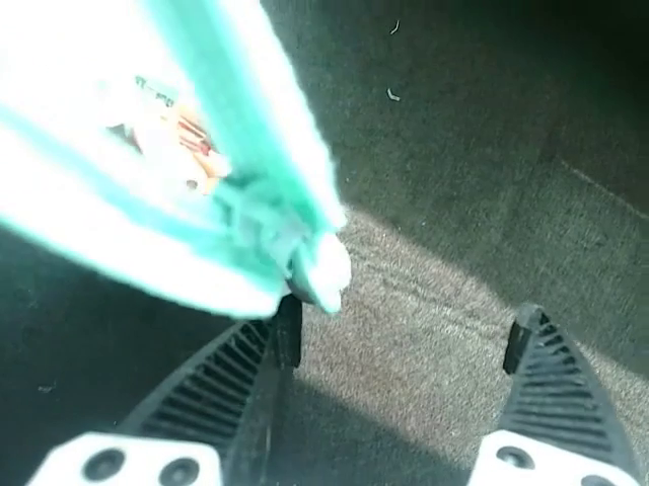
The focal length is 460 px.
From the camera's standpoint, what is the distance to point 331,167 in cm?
26.0

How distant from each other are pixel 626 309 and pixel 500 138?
13.8 cm

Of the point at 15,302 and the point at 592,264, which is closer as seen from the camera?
the point at 15,302

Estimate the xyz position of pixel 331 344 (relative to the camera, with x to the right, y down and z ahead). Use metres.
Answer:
(0.006, 0.058, 0.249)

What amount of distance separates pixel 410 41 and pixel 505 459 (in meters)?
0.258

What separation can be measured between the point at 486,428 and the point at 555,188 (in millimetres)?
154

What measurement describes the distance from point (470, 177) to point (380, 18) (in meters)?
0.110

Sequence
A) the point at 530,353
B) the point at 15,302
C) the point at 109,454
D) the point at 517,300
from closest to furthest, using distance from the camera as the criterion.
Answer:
1. the point at 109,454
2. the point at 530,353
3. the point at 15,302
4. the point at 517,300

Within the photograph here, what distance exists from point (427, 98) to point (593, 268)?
152mm

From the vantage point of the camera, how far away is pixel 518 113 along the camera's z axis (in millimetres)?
295

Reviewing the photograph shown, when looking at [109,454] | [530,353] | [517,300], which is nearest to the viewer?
[109,454]

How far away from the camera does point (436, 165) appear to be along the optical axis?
27.6 cm

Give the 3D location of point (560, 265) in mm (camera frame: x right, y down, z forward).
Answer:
(150, 18, 290)

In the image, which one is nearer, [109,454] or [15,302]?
[109,454]

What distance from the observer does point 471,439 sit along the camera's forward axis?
26.2cm

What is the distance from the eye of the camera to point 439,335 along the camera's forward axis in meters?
0.265

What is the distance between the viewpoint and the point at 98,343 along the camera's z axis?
22.2cm

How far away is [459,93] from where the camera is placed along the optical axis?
28.5 cm

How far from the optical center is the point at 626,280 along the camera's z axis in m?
0.301

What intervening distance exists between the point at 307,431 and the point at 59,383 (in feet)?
0.402

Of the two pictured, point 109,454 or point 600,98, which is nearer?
point 109,454

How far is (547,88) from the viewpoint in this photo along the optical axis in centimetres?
30.2

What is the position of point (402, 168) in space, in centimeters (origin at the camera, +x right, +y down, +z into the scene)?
(4.8, -4.0, 27.0)
